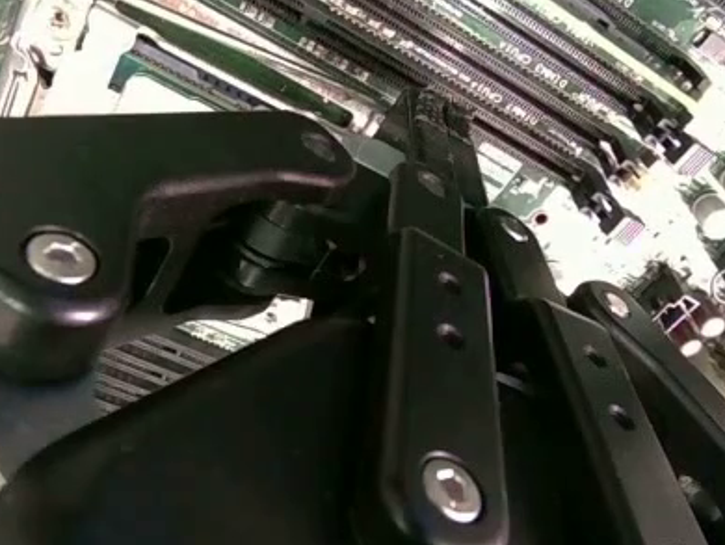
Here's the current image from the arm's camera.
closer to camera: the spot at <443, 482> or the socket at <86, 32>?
spot at <443, 482>
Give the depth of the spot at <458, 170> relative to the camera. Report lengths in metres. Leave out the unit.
0.143
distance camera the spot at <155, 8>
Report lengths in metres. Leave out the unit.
0.144
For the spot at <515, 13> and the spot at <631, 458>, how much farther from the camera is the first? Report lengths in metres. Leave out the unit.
0.063
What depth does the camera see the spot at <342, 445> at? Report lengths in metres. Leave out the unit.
0.076
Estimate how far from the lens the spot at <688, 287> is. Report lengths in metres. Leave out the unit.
0.186
